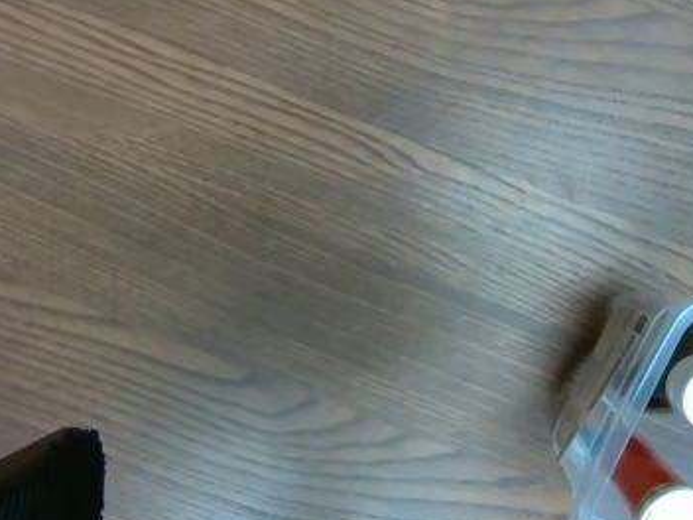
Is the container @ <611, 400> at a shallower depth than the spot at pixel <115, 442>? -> Yes.
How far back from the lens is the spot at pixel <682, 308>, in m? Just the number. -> 0.269
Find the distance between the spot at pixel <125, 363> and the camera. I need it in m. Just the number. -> 0.394
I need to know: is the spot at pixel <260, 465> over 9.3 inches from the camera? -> Yes.
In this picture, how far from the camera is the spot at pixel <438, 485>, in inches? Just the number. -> 15.2
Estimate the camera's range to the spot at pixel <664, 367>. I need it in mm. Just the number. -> 272
